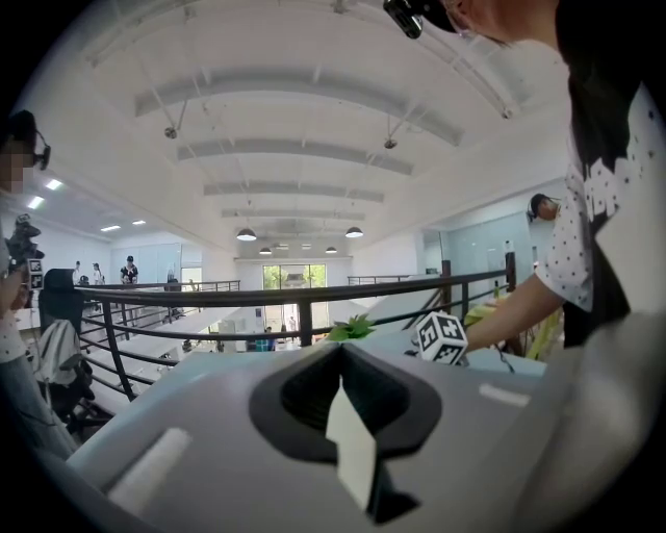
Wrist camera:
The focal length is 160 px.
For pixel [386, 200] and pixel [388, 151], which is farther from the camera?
pixel [386, 200]
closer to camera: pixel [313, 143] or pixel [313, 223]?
pixel [313, 143]
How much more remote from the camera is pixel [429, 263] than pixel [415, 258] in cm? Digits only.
90
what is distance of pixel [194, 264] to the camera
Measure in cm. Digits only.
428
